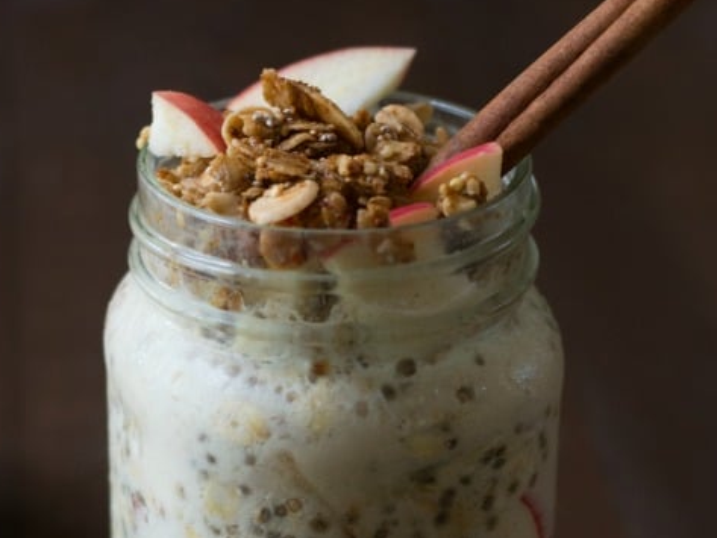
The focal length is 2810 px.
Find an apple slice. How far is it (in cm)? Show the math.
Location: (341, 76)
Edge pixels: (231, 99), (410, 64)
Apparent size = √((410 − 231)² + (99 − 64)²) = 182 px
Actual size ≈ 3.1 cm
Depth = focal length × actual size / apparent size = 2810 × 3.1 / 182 = 47.9 cm
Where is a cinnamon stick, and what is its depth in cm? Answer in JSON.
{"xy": [581, 59], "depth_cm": 44.6}
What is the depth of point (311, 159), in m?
0.44
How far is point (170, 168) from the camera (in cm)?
46.3
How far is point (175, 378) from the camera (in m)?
0.45
